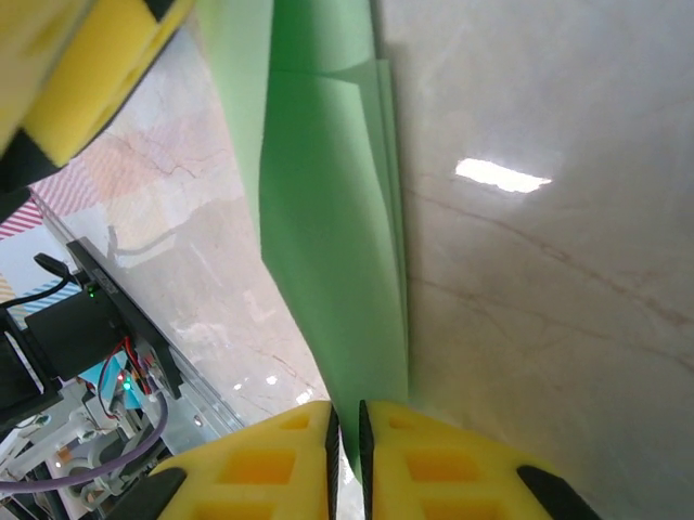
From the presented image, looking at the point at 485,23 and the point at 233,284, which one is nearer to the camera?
the point at 485,23

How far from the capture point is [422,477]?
0.07 m

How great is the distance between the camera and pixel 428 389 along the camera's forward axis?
90 millimetres

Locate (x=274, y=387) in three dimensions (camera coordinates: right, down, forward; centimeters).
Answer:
(-2.6, 4.9, 16.6)

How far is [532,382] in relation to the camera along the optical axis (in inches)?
2.65

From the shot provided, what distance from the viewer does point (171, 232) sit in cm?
17.1

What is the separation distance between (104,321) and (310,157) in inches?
13.55

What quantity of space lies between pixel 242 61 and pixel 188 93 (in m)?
0.04

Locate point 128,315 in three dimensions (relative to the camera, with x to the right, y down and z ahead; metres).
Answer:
(-0.165, 0.042, 0.327)

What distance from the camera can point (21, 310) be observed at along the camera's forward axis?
0.34 meters

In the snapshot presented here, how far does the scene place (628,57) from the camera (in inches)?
1.56

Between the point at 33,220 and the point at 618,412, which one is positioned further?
the point at 33,220

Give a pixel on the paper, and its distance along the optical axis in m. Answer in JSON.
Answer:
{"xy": [325, 217], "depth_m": 0.071}

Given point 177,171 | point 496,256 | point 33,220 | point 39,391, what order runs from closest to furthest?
point 496,256, point 177,171, point 39,391, point 33,220

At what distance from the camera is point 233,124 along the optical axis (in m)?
0.08

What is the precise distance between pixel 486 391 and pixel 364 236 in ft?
0.12

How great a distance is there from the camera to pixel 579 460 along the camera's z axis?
0.222ft

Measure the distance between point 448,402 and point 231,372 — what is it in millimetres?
143
